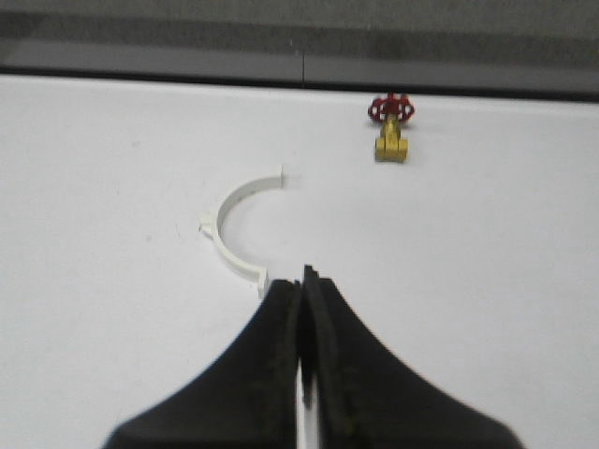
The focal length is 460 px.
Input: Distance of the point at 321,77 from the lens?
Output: It's about 583 millimeters away.
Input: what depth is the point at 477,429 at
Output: Its depth is about 60 millimeters.
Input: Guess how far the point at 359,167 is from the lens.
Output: About 503 millimeters from the camera.
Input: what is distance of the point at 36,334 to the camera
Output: Around 387 millimeters.
